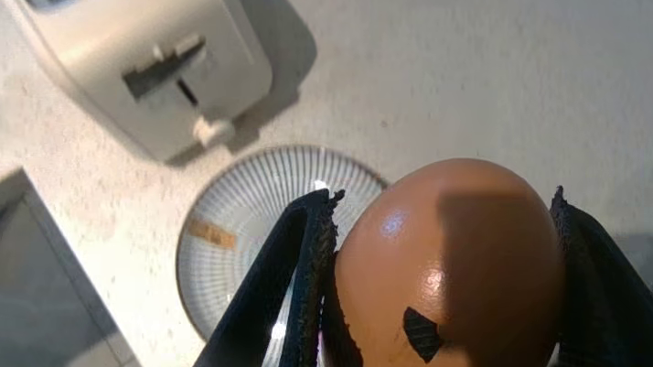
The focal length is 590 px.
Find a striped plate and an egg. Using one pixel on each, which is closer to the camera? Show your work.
Striped plate: pixel (252, 224), depth ~ 47.9 cm
Egg: pixel (446, 307), depth ~ 9.1 cm
Comparison: 9.1 < 47.9
Closer to the camera: egg
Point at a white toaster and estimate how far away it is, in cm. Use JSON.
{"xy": [134, 33], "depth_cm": 35.0}
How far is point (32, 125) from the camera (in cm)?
50.5
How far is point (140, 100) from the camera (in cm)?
38.6
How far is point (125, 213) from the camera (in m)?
0.490
